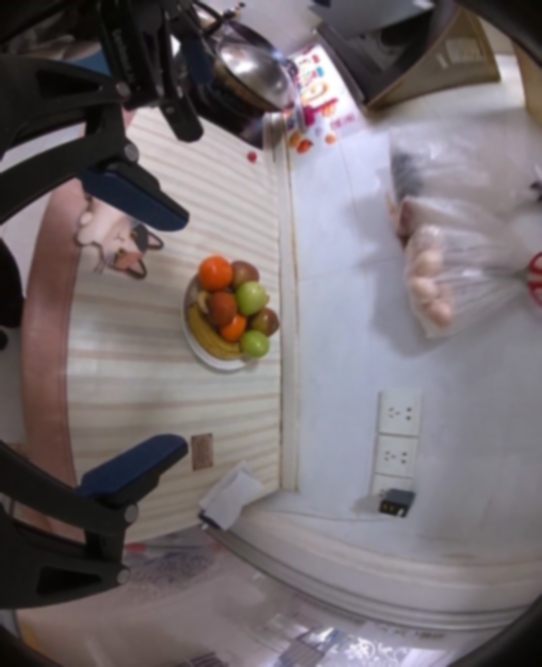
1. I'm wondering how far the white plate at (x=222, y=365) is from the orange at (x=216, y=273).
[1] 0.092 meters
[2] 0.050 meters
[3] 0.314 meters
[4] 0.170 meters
[4]
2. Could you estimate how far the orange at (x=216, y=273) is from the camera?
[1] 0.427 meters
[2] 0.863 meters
[1]
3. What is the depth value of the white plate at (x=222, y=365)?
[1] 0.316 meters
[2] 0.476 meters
[2]
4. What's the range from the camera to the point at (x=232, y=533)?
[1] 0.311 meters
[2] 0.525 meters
[2]
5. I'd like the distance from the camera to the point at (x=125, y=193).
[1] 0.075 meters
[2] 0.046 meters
[1]
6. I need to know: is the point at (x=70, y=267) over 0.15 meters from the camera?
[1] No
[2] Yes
[2]
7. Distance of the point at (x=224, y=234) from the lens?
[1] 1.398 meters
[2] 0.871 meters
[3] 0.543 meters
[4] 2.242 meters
[3]
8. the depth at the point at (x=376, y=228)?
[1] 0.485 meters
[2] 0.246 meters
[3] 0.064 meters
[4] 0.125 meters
[1]
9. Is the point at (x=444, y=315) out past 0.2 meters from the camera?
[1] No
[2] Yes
[2]
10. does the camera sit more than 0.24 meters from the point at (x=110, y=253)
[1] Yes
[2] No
[1]
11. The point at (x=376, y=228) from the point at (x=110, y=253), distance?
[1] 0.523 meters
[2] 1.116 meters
[1]
